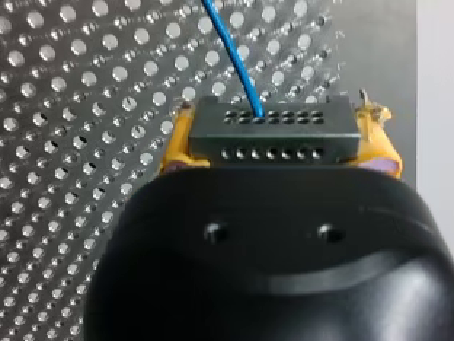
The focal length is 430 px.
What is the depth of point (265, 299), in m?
0.068
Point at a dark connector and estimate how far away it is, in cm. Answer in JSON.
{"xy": [275, 136], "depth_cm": 11.9}
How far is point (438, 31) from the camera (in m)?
0.405
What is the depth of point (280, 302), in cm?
6.7
